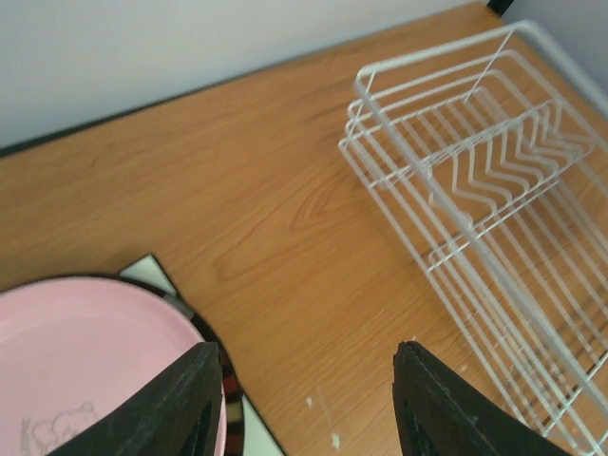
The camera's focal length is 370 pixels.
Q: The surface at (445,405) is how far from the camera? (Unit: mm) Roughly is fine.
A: 62 millimeters
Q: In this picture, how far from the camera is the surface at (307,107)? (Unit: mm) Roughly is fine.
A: 466 millimeters
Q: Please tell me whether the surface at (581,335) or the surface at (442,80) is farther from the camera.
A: the surface at (442,80)
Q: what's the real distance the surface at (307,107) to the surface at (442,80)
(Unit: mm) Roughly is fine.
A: 238 millimeters
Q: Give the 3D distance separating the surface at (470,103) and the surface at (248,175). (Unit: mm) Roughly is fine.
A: 368 millimeters
